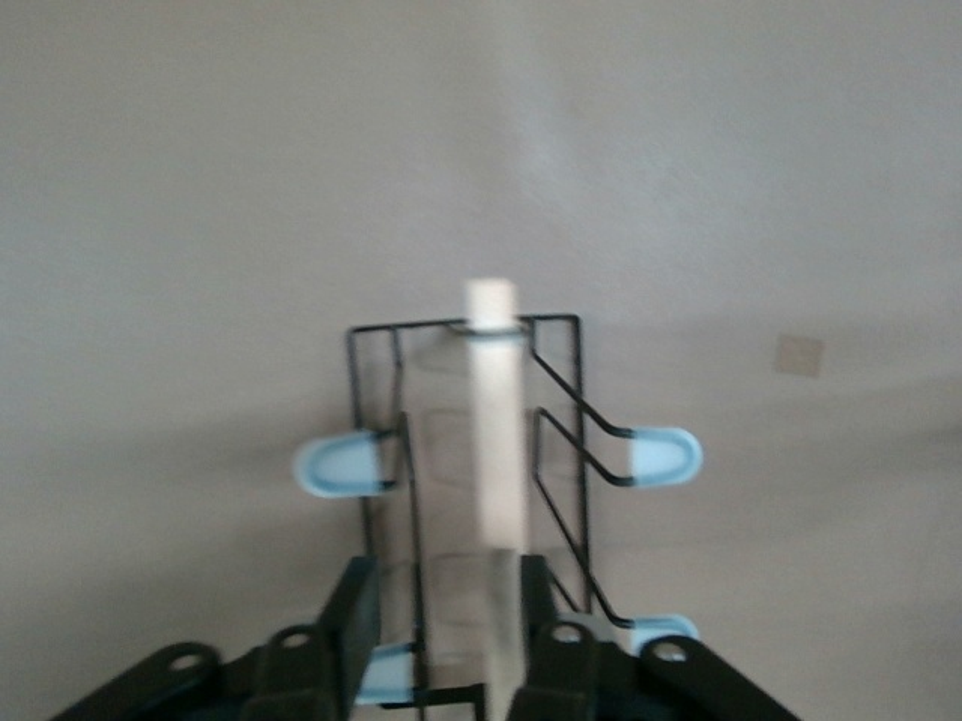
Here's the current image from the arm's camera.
Operator: For a straight-on approach to the wooden rod at (495, 436), what lateral and vertical repositioning does the gripper need first?
A: right by 1.3 centimetres, then up by 4.0 centimetres B: right by 1.3 centimetres, then down by 4.0 centimetres
Robot: A: right by 1.3 centimetres, then up by 4.0 centimetres
Operator: Forward distance along the gripper's pointing direction, fingertips to the wooden rod at (495, 436)?
Robot: 1.5 centimetres.
